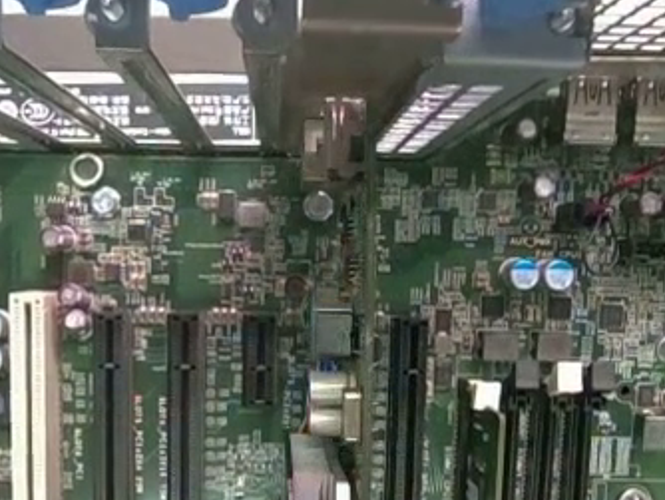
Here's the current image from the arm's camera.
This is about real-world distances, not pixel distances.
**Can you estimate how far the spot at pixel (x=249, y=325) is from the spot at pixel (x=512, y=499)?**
89 mm

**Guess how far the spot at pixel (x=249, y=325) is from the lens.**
210 mm

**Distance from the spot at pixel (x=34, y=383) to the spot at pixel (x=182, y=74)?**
108 mm

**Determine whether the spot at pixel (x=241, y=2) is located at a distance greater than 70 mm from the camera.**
Yes

